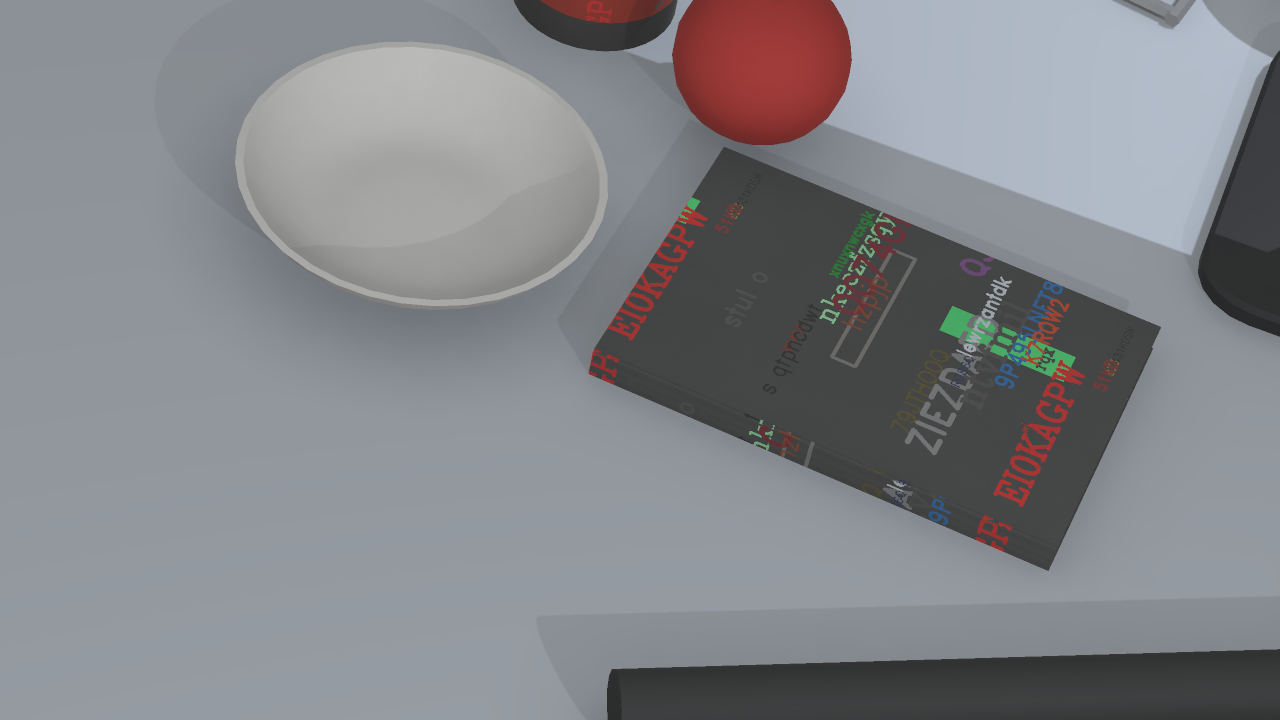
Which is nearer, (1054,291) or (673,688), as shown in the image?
(673,688)

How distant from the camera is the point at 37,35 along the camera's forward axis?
129.7 centimetres

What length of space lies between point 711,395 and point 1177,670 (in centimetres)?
19.2

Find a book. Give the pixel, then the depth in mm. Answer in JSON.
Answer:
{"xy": [879, 355], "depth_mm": 1231}

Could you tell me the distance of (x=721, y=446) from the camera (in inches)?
47.51

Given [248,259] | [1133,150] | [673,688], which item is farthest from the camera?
[1133,150]

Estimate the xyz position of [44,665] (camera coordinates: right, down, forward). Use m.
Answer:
(-0.193, 0.099, 1.100)

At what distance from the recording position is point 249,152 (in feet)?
4.060

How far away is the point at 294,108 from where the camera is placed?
1264 millimetres

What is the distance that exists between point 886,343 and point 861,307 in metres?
0.019

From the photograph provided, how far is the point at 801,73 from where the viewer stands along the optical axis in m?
1.272

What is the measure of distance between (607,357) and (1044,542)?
0.551ft

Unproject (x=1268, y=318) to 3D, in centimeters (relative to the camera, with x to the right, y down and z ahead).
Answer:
(23.6, -1.6, 127.9)

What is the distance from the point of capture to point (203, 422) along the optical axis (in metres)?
1.179

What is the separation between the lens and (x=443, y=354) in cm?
121.7

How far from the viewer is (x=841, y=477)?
120.2 cm

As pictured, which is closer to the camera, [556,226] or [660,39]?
[556,226]

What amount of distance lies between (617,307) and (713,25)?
11.6cm
